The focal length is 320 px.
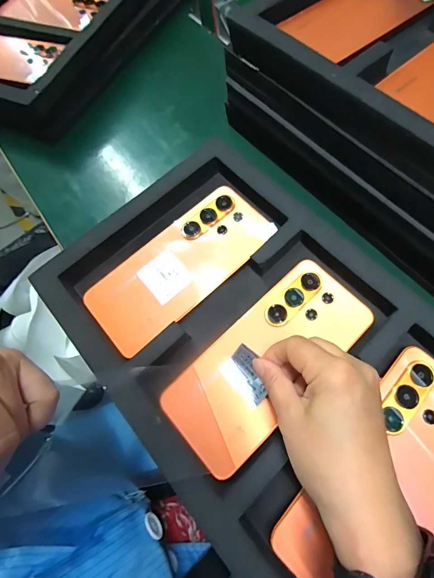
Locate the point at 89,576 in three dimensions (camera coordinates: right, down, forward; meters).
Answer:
(-0.080, 0.184, 0.226)

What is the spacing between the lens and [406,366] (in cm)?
23.1

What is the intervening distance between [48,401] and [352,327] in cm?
21.2

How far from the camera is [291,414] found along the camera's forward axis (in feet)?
0.634

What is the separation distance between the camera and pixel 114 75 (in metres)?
0.451

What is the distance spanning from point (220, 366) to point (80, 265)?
0.154 m

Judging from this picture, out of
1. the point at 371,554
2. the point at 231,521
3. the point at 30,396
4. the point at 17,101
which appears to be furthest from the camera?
the point at 17,101

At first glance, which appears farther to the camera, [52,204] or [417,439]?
[52,204]

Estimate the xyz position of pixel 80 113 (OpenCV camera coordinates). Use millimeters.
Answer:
(-179, -234, 431)

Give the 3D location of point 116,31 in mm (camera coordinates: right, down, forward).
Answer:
(-137, -357, 437)

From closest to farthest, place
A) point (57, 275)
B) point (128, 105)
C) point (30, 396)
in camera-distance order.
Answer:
point (30, 396), point (57, 275), point (128, 105)

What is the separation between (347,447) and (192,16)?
0.606m

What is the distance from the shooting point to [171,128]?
0.407m

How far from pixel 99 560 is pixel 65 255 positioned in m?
0.224

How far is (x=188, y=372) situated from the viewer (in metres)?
0.258

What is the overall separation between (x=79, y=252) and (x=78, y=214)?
12.9 cm

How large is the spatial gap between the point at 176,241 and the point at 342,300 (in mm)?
155

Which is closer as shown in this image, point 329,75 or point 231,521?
point 231,521

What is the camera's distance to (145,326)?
0.918 ft

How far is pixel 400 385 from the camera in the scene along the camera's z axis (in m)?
0.228

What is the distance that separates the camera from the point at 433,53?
9.95 inches

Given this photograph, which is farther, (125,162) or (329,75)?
(125,162)

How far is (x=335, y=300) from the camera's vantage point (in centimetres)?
25.8
